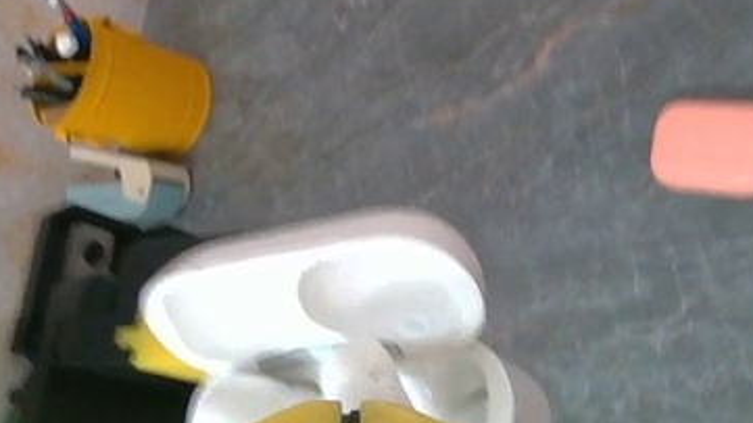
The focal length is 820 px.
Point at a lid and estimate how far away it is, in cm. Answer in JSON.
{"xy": [386, 276], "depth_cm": 12.2}
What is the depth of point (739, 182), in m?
0.379
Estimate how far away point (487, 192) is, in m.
0.490
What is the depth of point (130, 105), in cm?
64.6
